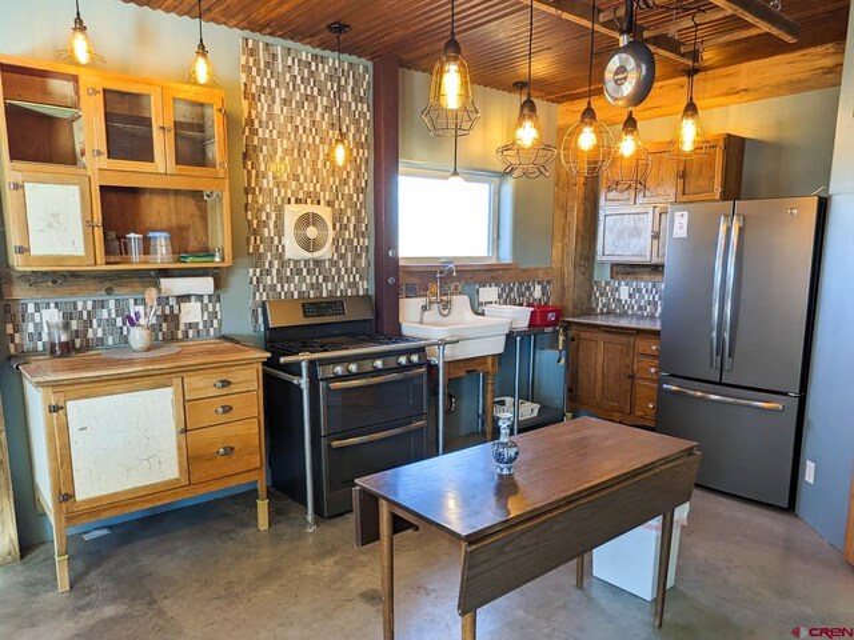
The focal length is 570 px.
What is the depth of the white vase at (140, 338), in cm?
287.5
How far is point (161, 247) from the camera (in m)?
2.998
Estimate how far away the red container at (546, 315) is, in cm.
453.9
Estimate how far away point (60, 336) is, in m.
2.761
